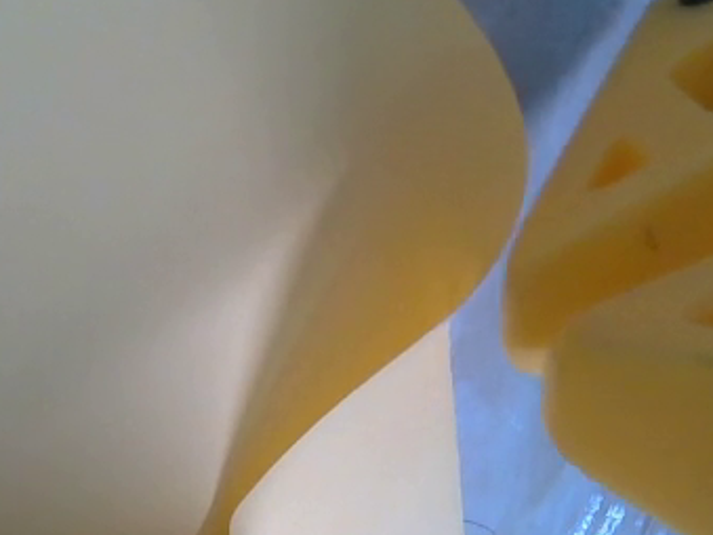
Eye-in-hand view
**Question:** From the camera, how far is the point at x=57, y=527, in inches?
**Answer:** 3 inches

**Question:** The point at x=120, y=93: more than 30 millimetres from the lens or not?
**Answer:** yep

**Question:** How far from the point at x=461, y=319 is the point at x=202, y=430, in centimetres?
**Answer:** 5 centimetres

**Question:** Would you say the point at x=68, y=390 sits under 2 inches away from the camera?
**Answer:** nope

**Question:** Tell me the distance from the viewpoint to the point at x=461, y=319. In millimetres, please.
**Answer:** 122 millimetres

